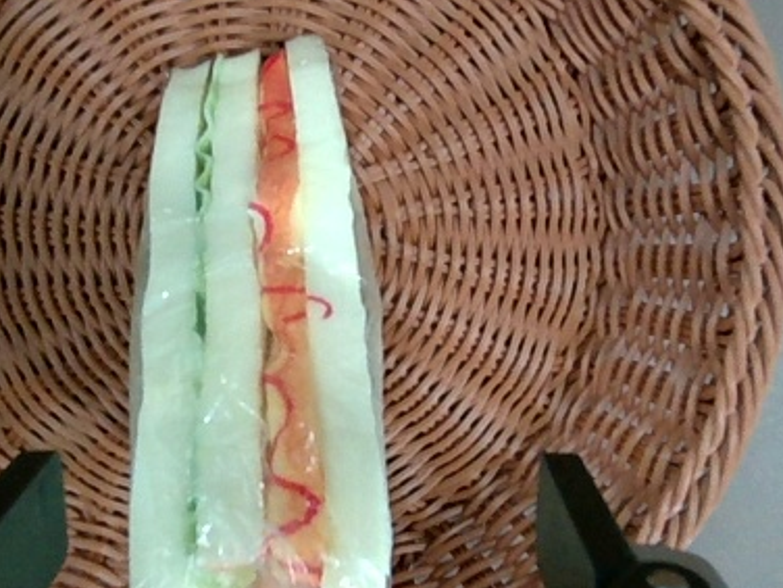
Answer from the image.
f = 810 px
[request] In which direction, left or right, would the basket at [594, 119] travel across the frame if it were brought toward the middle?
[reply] left
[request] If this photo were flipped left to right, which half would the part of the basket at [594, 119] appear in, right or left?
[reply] left
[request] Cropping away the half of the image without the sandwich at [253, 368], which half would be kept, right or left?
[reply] left
